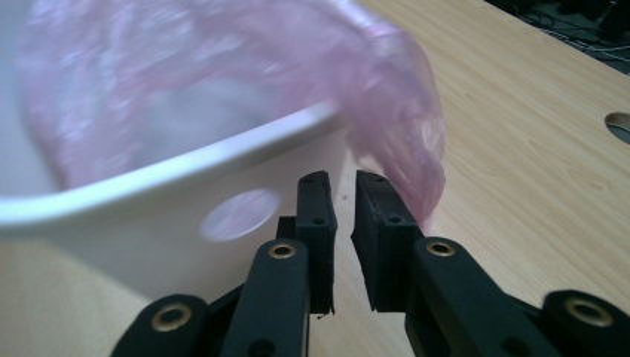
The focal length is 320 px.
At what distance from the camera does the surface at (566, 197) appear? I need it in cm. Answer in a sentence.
The camera is 26.0 cm from the surface at (566, 197).

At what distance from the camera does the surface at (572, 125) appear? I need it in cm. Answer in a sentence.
The camera is 30.7 cm from the surface at (572, 125).

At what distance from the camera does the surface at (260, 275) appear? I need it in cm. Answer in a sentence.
The camera is 6.2 cm from the surface at (260, 275).

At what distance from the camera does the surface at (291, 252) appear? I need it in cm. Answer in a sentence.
The camera is 7.0 cm from the surface at (291, 252).

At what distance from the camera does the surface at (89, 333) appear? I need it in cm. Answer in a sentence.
The camera is 19.0 cm from the surface at (89, 333).

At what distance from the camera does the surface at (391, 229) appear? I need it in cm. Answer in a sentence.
The camera is 7.4 cm from the surface at (391, 229).

